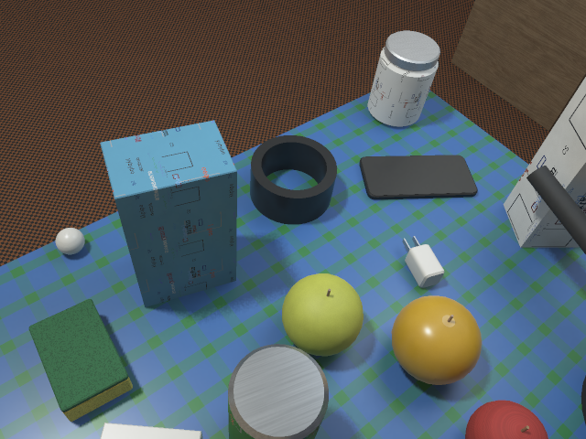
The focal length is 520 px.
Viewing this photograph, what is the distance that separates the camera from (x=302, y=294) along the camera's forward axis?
479 mm

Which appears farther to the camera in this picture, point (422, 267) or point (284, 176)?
point (284, 176)

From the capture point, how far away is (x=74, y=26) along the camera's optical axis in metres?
2.155

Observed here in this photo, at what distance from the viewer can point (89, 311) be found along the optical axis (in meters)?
0.487

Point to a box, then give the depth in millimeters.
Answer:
[176, 208], 429 millimeters

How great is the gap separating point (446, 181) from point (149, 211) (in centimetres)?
39.7

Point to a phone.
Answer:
(417, 176)

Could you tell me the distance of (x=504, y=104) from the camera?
6.881 ft

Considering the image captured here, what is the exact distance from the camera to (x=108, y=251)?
0.566 metres

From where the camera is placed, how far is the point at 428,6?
250.7 centimetres

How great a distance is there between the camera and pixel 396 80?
668mm

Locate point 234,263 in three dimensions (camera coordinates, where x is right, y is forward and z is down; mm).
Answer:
(-59, 529, 45)

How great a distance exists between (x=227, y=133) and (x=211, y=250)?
1.406 metres

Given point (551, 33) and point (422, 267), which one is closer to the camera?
point (422, 267)

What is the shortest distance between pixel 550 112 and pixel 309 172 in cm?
166.2

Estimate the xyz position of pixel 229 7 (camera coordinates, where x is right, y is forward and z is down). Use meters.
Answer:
(-0.286, 2.347, -0.951)

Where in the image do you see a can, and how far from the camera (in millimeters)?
(276,395), 376 millimeters

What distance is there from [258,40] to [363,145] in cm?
166.5

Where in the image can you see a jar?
[403, 78]

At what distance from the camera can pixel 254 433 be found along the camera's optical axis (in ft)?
1.184
